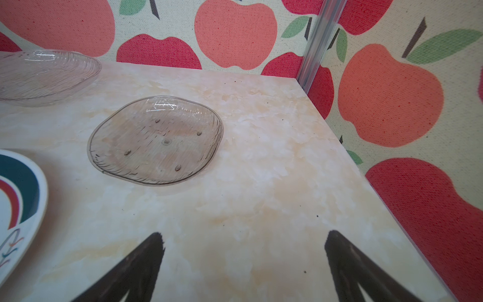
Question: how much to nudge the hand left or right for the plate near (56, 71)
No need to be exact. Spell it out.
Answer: left: three hundred twenty-five millimetres

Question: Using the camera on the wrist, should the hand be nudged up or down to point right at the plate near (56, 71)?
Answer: up

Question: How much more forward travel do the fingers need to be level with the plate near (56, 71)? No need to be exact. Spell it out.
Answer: two hundred fifty-eight millimetres

